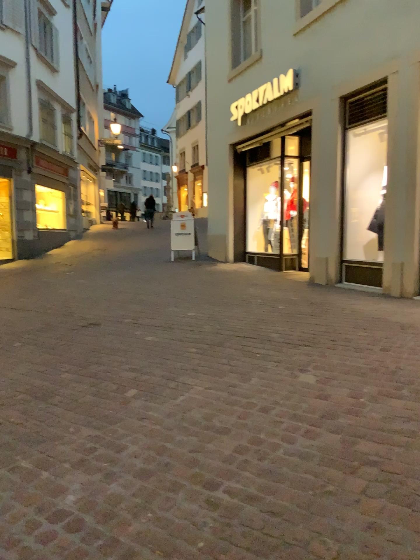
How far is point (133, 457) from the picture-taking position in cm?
241

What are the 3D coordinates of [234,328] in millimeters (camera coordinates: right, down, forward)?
(244, 531, 4523)

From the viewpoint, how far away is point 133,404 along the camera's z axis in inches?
121

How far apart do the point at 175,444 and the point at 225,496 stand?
55cm

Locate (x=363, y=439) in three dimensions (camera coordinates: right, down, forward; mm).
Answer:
(785, 845, 2357)

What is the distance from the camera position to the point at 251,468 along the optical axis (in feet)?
7.25

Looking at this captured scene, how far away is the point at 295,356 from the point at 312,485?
1.63 metres

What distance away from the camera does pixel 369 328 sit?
13.6 feet

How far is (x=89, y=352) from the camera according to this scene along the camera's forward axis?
4.27m

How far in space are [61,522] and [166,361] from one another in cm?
192

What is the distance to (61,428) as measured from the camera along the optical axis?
2.82 m

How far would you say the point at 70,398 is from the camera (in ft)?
10.7

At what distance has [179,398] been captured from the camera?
3092 millimetres

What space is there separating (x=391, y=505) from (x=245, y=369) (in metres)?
1.68

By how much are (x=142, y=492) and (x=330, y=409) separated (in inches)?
47.3

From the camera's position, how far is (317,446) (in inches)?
92.3

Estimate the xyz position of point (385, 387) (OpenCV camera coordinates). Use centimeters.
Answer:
(110, 71, 290)
